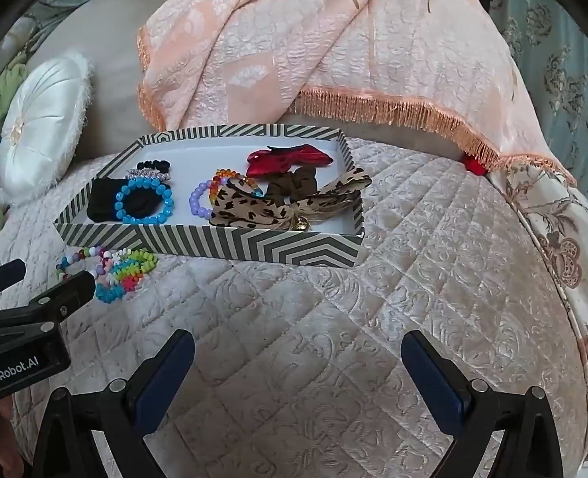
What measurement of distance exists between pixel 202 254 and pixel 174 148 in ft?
0.849

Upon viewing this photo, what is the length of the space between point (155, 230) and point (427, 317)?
8.66 inches

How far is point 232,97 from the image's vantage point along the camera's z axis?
367 mm

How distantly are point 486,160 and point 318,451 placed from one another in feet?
1.870

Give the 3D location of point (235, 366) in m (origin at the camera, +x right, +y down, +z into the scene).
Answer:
(-0.035, 0.076, 0.131)

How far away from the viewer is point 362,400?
0.116 m

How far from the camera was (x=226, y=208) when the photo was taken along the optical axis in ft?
0.588

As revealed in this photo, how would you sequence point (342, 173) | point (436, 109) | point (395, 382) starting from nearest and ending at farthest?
point (395, 382), point (342, 173), point (436, 109)

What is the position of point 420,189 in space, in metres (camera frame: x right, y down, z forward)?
(0.162, -0.066, 0.285)

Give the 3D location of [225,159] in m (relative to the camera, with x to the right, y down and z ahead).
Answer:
(-0.092, -0.110, 0.315)

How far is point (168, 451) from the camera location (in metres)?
0.085

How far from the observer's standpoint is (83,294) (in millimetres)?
102

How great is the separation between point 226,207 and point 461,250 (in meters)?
0.225

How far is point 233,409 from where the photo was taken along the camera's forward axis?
11.0 centimetres

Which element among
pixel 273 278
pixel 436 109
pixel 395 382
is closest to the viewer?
pixel 395 382

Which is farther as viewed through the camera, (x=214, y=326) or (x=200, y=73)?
(x=200, y=73)

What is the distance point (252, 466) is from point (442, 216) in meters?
0.291

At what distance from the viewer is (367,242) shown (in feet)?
0.697

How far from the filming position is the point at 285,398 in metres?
0.117

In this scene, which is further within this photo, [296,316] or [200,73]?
[200,73]

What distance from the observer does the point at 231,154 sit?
32.6cm

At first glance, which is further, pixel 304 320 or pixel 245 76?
pixel 245 76

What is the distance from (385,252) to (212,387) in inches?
6.71
